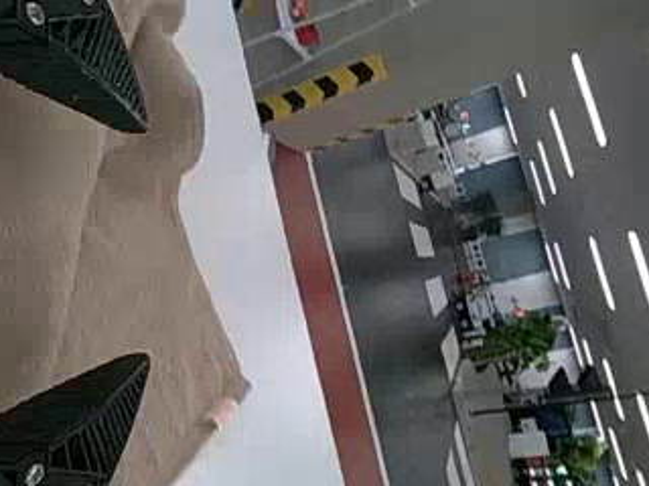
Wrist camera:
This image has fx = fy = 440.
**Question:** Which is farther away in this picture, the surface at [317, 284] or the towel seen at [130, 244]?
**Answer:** The surface at [317, 284] lies farther out.

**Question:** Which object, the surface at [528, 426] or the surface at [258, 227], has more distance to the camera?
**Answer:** The farther one is the surface at [528, 426].

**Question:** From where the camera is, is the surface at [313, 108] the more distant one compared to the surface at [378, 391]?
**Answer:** no

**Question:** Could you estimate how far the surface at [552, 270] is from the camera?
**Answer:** Around 32.2 feet.

